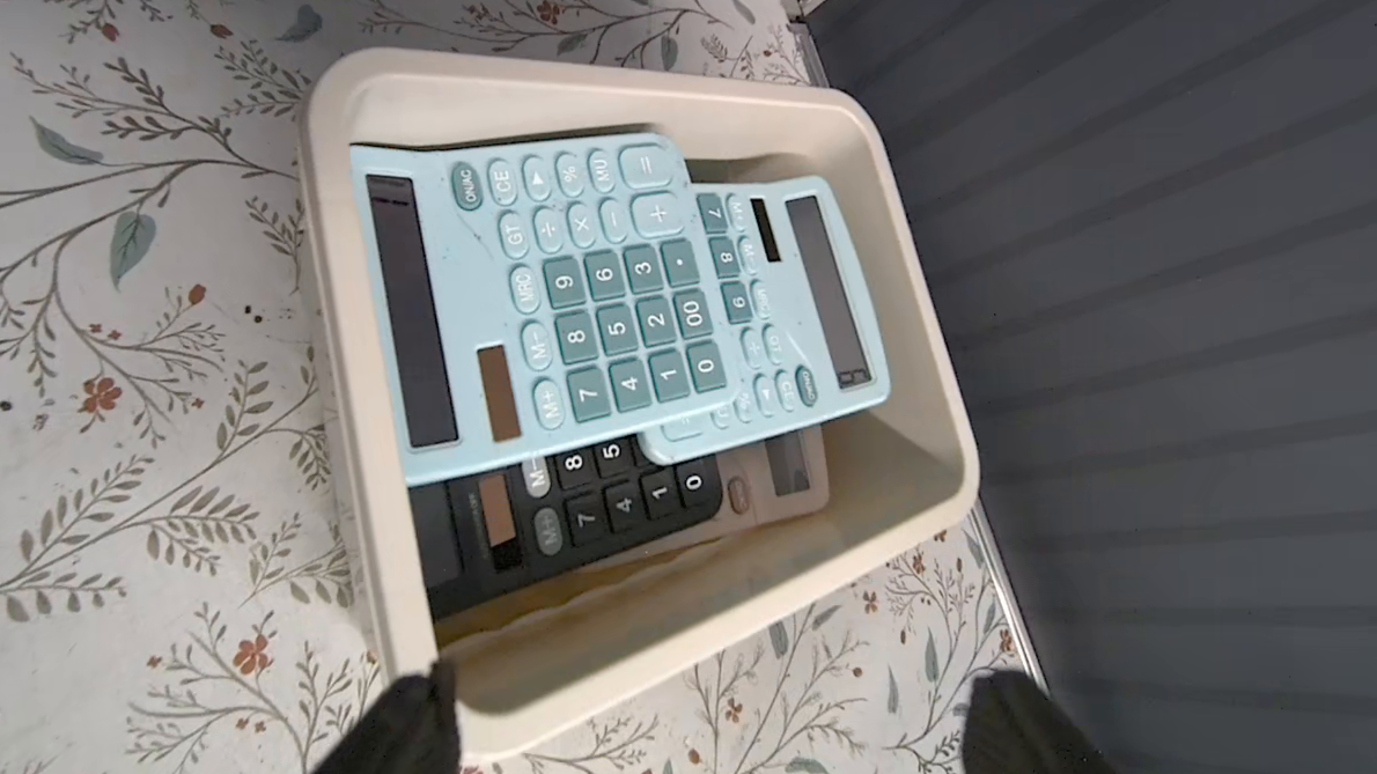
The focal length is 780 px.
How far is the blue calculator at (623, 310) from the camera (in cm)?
30.9
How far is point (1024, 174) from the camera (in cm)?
60.7
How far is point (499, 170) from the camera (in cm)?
30.9
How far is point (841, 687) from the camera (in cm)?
48.0
